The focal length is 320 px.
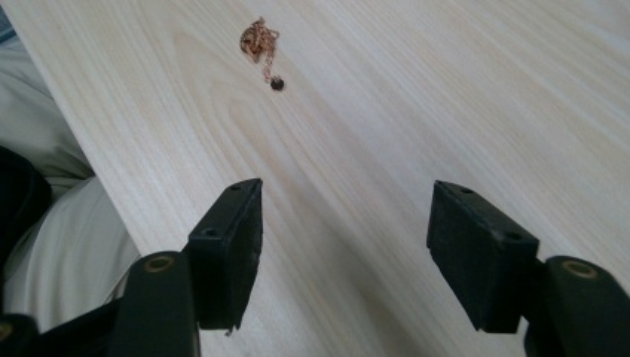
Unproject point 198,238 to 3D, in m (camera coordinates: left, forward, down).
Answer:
(0.024, 0.067, 0.012)

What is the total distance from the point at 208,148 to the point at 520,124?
0.141m

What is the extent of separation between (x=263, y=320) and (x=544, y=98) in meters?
0.155

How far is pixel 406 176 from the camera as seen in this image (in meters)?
0.140

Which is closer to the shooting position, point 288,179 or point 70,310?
point 288,179

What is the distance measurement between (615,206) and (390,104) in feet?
0.329

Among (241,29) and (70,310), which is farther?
(70,310)

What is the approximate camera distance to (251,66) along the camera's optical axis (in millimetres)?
159

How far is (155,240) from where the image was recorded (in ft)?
0.465

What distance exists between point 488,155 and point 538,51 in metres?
0.058

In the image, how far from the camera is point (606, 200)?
13.1cm

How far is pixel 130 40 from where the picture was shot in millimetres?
168

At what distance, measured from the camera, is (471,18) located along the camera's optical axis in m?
0.156

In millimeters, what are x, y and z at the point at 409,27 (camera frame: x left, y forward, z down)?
(-46, 158, -74)

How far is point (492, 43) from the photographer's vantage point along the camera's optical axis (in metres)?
0.152

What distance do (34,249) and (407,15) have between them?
281 mm

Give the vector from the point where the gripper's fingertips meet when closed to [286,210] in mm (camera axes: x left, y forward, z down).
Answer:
(21, 28, 7)

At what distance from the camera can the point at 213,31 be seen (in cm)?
16.6

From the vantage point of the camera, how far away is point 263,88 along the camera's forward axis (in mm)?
156

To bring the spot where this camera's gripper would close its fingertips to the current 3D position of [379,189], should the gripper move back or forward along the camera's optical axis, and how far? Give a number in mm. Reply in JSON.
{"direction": "forward", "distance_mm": 27}

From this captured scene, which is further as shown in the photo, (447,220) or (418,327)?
(418,327)

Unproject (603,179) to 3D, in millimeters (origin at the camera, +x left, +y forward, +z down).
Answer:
(-120, 133, 0)

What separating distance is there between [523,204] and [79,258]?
266 millimetres

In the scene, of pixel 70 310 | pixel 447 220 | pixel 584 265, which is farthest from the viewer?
pixel 70 310

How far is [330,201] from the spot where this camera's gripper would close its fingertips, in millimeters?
28

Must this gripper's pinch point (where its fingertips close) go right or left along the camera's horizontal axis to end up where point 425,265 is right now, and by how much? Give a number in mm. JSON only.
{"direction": "right", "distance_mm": 36}

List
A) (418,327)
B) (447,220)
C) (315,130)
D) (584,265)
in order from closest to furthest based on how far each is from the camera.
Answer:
(584,265), (447,220), (418,327), (315,130)
